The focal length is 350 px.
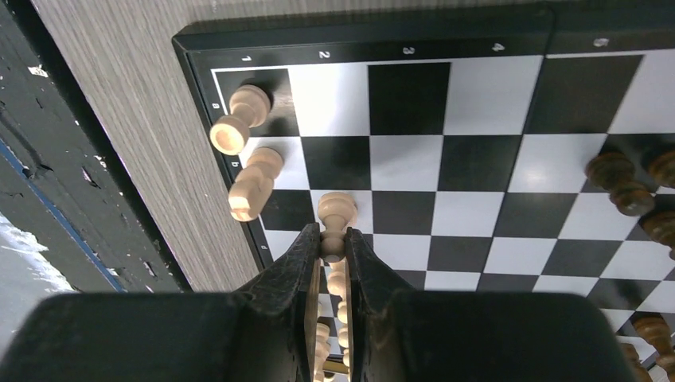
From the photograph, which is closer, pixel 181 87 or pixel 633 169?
pixel 633 169

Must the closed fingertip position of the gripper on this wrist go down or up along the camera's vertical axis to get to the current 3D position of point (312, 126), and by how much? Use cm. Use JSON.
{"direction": "up", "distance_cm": 4.6}

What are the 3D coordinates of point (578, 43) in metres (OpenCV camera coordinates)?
(0.083, -0.052, 0.118)

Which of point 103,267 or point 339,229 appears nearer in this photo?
point 339,229

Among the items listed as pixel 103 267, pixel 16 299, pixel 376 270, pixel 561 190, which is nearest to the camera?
pixel 376 270

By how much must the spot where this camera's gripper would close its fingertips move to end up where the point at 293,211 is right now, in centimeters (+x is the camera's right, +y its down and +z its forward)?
(-2.2, -0.6, 4.0)

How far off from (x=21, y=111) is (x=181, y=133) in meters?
0.090

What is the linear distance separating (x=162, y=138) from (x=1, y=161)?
0.115 m

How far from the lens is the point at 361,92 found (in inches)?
5.50

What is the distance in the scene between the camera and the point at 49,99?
0.180 meters

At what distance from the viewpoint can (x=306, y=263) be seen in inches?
3.83

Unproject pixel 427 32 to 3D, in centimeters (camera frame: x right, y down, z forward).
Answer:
(3.1, -5.7, 12.3)

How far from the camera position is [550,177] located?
0.155 m

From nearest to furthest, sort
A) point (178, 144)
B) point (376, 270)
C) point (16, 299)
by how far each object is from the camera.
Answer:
point (376, 270) → point (178, 144) → point (16, 299)

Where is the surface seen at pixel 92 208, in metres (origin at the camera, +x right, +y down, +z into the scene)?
(-0.170, 0.012, 0.235)

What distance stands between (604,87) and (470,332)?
138mm

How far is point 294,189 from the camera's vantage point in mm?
178

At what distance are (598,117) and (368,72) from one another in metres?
0.093

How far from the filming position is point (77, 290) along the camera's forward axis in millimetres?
308

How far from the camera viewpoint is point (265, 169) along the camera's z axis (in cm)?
15.3

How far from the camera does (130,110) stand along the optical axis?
0.179m

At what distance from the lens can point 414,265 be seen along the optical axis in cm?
20.7

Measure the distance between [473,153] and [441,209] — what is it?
3.6 centimetres

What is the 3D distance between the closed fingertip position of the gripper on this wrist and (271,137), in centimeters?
5.2

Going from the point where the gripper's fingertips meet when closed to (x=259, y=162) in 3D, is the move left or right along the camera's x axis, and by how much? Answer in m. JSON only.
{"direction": "left", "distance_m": 0.033}

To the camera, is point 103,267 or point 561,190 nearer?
point 561,190
